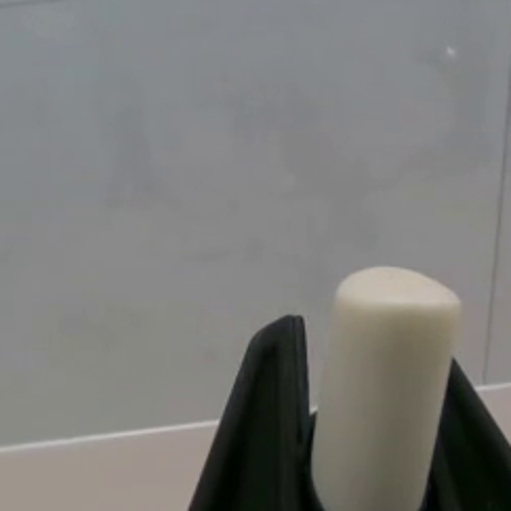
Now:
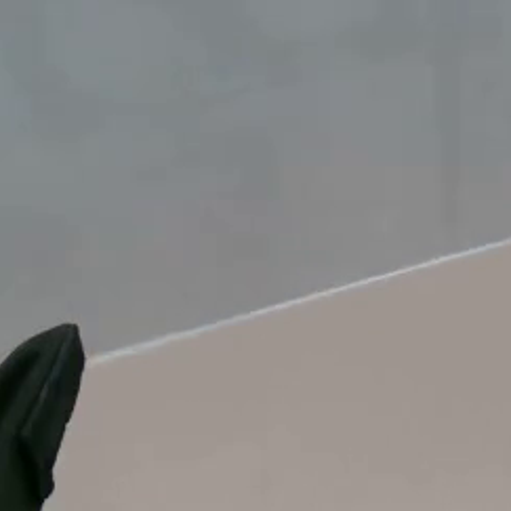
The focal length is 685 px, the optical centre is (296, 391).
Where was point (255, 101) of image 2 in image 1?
[321, 229]
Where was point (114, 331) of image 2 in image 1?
[160, 407]
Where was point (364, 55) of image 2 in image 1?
[424, 203]
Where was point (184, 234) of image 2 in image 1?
[238, 332]
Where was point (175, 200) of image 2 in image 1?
[236, 302]
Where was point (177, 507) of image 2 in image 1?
out of view
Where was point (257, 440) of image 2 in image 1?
out of view
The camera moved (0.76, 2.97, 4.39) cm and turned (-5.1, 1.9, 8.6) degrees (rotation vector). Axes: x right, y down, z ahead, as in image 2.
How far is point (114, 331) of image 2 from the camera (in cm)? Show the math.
Match in image 1: (160, 407)
Lens distortion: small
Without the rotation = (160, 407) rotated by (5.1, -1.9, -8.6) degrees = (136, 368)
Shift in y = 368 − 331 = 37 px
Pixels from centre = 368 − 391 = -23 px
Depth = (focal length × move down − pixels from centre × move ahead) / shift = (685 × 2.97 − (-23) × 4.39) / 37 = (2034.45 − (-100.97)) / 37 = 2135.42 / 37 = 57.7 cm
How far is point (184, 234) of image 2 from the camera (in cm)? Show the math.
Match in image 1: (238, 332)
Lens distortion: small
Without the rotation = (238, 332) rotated by (5.1, -1.9, -8.6) degrees = (201, 281)
Shift in y = 281 − 234 = 47 px
Pixels from centre = 281 − 391 = -110 px
Depth = (focal length × move down − pixels from centre × move ahead) / shift = (685 × 2.97 − (-110) × 4.39) / 47 = (2034.45 − (-482.9)) / 47 = 2517.35 / 47 = 53.6 cm
